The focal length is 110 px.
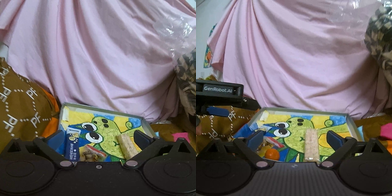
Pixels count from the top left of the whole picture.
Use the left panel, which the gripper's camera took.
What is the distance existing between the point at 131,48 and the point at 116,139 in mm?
355

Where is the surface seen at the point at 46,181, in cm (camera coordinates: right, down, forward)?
(-2.5, 4.0, 4.0)

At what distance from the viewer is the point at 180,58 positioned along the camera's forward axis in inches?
14.50

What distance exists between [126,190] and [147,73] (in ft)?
1.630

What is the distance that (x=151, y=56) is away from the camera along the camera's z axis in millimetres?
448

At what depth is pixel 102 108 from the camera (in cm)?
43.0

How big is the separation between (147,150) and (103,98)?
35.3 cm

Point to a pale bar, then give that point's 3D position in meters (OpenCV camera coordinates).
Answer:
[126, 145], at (0.085, 0.141, 0.306)

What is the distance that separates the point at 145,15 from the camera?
0.383m

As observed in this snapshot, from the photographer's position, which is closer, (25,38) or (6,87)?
(6,87)

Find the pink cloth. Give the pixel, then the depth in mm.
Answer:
(98, 60), 398 mm

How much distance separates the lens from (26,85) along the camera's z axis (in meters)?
0.245

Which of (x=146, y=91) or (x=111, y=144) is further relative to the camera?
(x=146, y=91)

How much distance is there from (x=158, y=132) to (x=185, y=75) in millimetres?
258

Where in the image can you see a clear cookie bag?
(93, 154)

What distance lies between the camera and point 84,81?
391 millimetres

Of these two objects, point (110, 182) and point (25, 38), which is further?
point (25, 38)

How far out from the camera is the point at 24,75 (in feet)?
1.099

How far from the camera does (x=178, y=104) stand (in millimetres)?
508

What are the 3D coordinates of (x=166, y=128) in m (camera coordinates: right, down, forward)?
(0.295, 0.130, 0.414)

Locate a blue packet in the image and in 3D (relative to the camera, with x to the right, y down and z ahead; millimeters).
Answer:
(72, 146), at (-62, 117, 252)

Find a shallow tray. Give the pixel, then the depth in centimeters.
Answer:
(146,123), 45.0 centimeters
